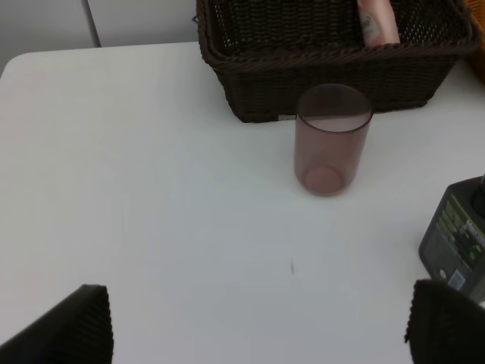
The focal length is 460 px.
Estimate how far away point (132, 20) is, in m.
0.680
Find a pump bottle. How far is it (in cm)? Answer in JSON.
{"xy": [457, 243], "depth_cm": 36.4}
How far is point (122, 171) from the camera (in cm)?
51.5
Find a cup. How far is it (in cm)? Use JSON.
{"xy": [331, 139], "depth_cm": 39.8}
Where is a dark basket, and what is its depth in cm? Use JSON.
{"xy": [333, 68], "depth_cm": 48.8}
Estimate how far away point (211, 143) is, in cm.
53.8
